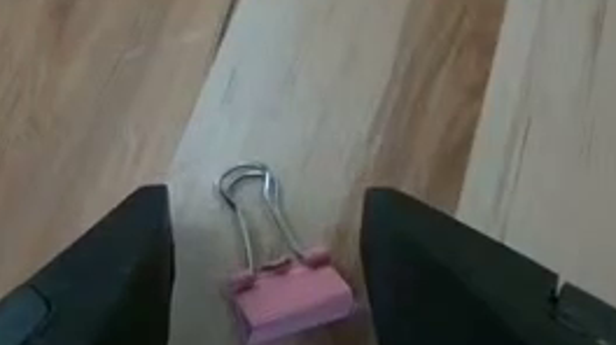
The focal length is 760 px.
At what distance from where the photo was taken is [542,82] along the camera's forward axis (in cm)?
13.3

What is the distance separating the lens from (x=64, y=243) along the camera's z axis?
0.107 meters

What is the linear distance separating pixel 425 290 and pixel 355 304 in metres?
0.029

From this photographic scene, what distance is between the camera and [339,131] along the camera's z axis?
12.2 cm

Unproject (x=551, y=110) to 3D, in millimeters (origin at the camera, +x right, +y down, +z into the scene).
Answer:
(40, -11, 132)

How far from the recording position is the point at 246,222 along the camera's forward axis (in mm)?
115

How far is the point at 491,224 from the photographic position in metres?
0.124

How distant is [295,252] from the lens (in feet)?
0.377

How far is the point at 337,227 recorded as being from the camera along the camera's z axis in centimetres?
11.8

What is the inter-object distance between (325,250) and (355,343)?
0.014 meters

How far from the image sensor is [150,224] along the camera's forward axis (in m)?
0.090

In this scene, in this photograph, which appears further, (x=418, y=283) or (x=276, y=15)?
(x=276, y=15)

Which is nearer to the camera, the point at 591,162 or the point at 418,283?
the point at 418,283

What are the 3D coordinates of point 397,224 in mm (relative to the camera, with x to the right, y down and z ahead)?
(11, 6, 95)

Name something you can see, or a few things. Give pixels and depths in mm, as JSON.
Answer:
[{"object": "pink binder clip", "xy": [290, 297], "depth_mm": 111}]

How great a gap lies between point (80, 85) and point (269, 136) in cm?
3.0

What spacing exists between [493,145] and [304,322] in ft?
0.142
